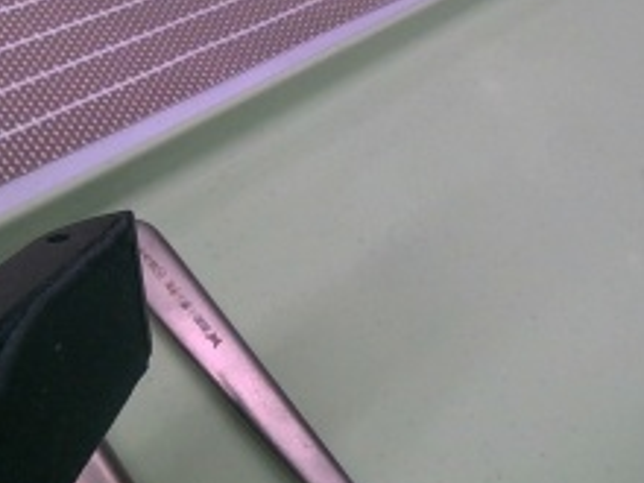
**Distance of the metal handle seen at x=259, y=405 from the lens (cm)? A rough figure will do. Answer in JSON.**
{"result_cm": 14}

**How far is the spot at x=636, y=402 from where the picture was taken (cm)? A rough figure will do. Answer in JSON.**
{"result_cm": 16}

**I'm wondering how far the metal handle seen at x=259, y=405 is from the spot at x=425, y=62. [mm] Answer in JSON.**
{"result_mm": 123}

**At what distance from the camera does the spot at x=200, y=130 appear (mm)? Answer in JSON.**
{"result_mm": 161}

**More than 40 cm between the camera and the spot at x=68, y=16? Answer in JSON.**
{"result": false}

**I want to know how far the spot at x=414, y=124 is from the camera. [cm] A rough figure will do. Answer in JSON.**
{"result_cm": 19}

